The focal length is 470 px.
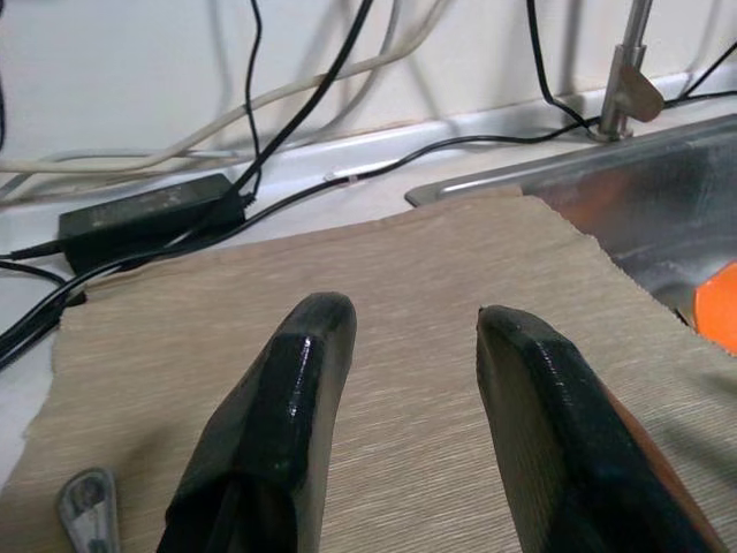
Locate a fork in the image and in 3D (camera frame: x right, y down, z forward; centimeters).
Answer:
[86,512], at (-11.5, 9.5, 18.6)

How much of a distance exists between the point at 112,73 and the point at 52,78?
0.132 feet

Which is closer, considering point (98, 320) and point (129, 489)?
point (129, 489)

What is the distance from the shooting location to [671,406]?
0.206 m

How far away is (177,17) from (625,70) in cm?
42.5

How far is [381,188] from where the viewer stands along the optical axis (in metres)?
0.436

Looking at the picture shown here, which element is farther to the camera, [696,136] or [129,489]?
[696,136]

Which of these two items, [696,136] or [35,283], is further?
[696,136]

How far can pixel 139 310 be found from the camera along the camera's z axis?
11.41 inches

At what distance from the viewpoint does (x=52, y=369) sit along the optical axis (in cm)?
26.1

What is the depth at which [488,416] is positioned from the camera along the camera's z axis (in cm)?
9.9

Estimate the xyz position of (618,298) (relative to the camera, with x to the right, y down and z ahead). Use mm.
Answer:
(141, 13, 270)

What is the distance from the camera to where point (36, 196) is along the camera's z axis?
0.369 metres

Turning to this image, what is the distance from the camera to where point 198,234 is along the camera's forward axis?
14.53 inches

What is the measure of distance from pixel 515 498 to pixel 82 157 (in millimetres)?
411

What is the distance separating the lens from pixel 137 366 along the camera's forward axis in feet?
0.833

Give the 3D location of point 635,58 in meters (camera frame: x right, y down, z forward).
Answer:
(0.261, -0.219, 0.467)

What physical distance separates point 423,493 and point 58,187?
365 millimetres
